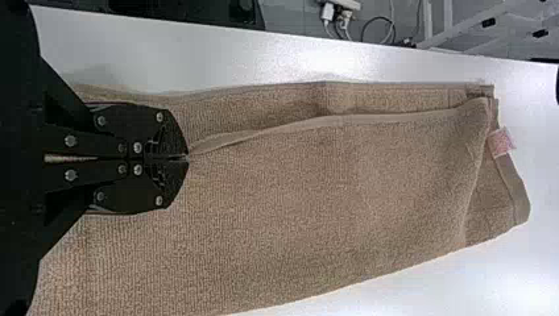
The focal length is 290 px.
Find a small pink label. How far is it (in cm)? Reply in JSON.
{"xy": [500, 140], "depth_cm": 31.2}
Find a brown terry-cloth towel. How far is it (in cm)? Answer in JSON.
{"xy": [348, 183], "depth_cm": 26.3}
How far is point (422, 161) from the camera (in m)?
0.290
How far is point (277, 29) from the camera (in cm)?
110.1
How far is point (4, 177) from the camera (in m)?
0.086
